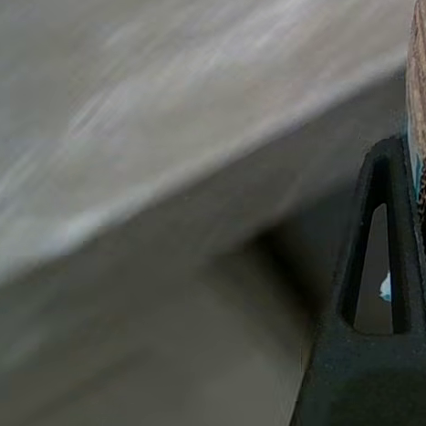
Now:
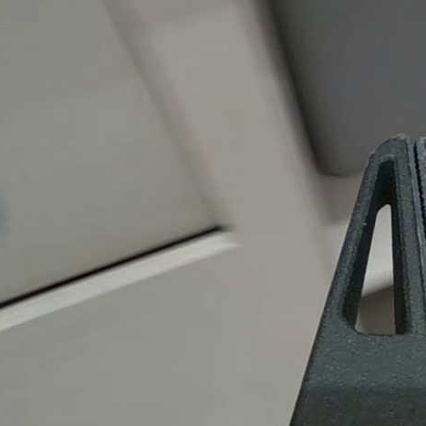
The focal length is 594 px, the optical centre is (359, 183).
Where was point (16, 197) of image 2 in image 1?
out of view
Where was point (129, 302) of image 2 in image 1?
out of view
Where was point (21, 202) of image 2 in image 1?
out of view
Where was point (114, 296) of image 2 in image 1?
out of view
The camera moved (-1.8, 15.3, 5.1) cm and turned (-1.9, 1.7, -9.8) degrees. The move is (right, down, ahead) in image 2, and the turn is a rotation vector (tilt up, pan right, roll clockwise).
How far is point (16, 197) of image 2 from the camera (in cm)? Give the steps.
In image 1: out of view, so can't triangulate
Estimated depth ≈ 31.3 cm
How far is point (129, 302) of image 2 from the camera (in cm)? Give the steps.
In image 1: out of view, so can't triangulate
Estimated depth ≈ 38.2 cm
